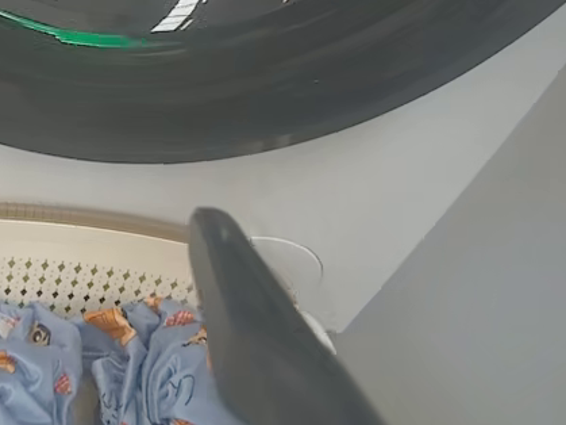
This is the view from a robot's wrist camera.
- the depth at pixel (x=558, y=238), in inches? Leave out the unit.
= 35.0
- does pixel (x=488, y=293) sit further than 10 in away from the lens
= Yes.
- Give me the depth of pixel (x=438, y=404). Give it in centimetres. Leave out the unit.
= 65.6
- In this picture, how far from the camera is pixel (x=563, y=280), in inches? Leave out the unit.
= 33.0
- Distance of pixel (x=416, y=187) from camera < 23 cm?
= No.
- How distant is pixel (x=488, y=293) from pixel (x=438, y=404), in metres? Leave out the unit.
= 0.165
